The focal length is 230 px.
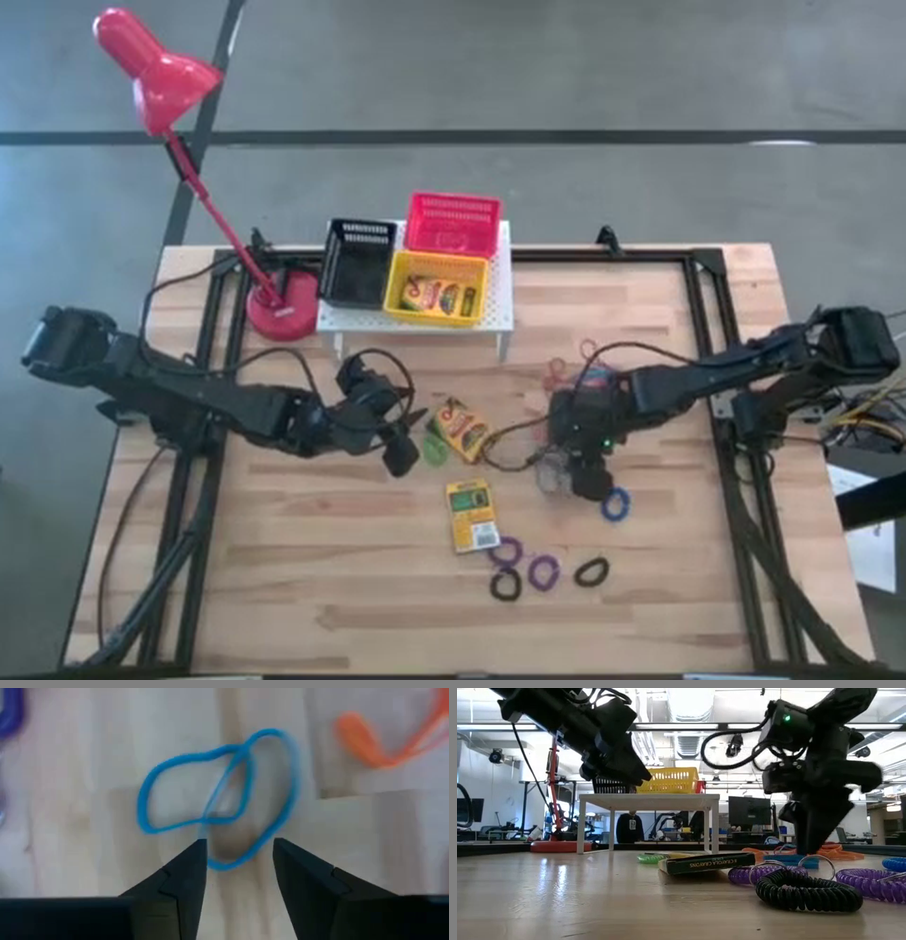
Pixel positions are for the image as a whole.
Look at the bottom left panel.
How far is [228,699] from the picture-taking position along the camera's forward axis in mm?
119

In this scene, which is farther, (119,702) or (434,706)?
(119,702)

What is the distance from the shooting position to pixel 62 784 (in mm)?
140

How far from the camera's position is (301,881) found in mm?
79

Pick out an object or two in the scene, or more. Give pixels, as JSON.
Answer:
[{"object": "orange rubber band", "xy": [362, 740]}, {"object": "thin blue rubber band", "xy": [216, 800]}]

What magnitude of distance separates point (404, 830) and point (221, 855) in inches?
3.51

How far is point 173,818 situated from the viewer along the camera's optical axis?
0.417 feet

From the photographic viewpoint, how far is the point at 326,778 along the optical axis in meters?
0.111

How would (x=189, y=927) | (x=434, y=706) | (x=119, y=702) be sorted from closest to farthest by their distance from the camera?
(x=189, y=927) → (x=434, y=706) → (x=119, y=702)

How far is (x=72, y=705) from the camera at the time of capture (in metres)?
0.136

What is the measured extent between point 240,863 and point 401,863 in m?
0.076

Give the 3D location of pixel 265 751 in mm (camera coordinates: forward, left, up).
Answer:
(116, -21, 31)

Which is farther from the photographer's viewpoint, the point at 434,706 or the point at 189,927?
the point at 434,706

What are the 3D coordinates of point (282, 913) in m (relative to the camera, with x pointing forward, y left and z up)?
(0.118, -0.030, -0.052)

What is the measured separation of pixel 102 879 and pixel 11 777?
3.58 inches

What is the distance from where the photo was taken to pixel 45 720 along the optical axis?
0.140m

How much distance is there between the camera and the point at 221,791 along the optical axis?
121 mm

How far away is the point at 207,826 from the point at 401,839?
94 millimetres
